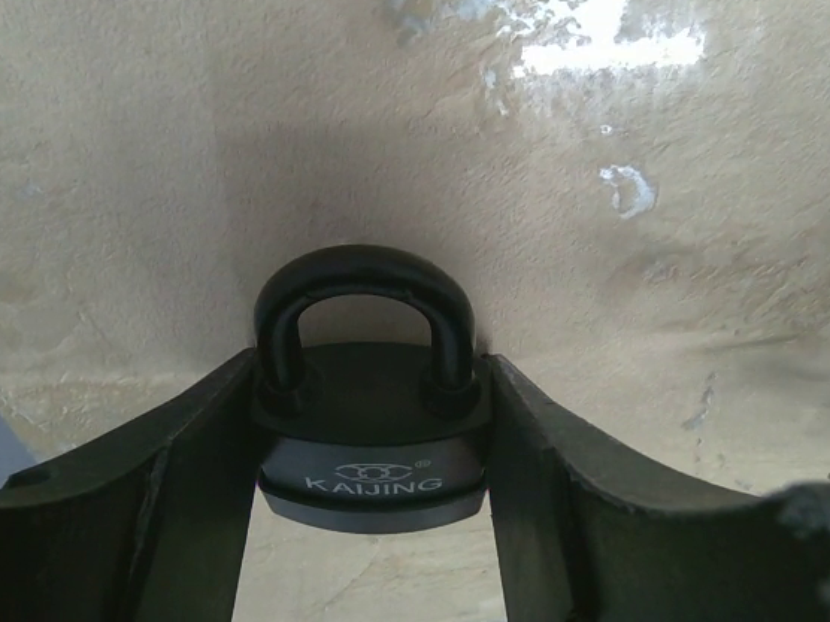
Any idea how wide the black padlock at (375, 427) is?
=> 48 millimeters
